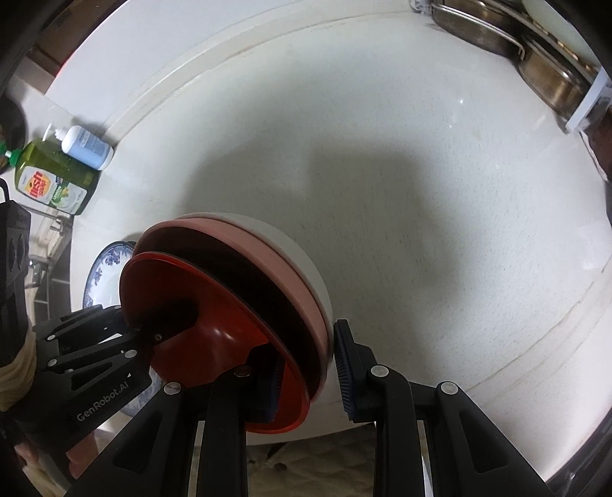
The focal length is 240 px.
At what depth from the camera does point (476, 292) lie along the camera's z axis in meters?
0.150

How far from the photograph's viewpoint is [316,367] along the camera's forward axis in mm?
95

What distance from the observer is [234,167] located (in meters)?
0.223

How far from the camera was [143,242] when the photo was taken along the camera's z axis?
104 mm

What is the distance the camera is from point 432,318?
0.156 meters

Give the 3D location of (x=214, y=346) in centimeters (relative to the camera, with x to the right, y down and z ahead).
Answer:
(-6.8, 6.0, 15.1)

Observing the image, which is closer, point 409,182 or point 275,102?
point 409,182

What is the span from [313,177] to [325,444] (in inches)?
9.32

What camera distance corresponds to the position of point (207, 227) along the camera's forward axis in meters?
0.083

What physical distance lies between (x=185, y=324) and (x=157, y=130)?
34.4 centimetres

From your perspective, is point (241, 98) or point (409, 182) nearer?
point (409, 182)

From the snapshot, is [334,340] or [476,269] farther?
[476,269]

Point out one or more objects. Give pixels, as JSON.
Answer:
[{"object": "green dish-soap bottle", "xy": [53, 179]}, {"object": "blue-white pump bottle", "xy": [86, 146]}]

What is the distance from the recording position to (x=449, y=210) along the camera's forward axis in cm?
16.7

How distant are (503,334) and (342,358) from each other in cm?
15.4

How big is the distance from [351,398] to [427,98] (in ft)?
0.931

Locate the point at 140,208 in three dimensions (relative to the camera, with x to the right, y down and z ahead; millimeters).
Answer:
(-229, -73, 252)

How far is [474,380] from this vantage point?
0.136 meters
